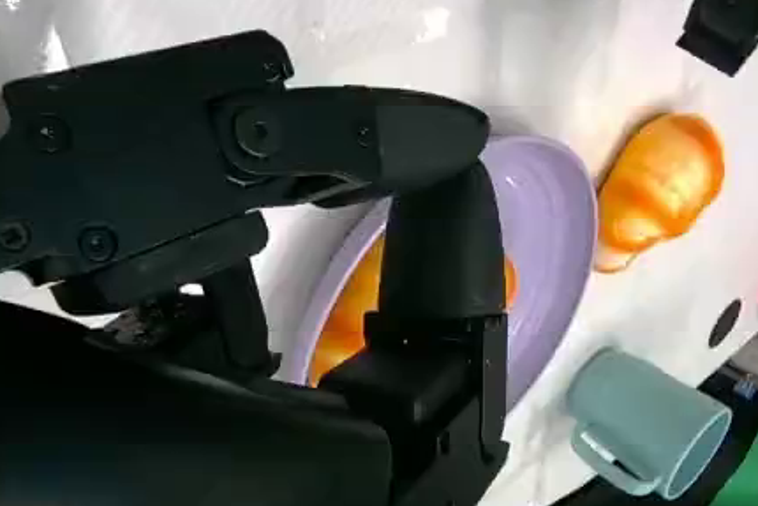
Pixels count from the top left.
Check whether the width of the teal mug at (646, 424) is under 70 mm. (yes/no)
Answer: no
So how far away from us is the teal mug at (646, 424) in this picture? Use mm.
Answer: around 471 mm
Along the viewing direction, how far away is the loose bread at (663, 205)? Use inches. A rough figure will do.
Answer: around 15 in
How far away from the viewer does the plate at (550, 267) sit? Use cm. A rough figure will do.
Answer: around 39 cm
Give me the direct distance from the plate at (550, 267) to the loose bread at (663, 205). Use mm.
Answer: around 75 mm
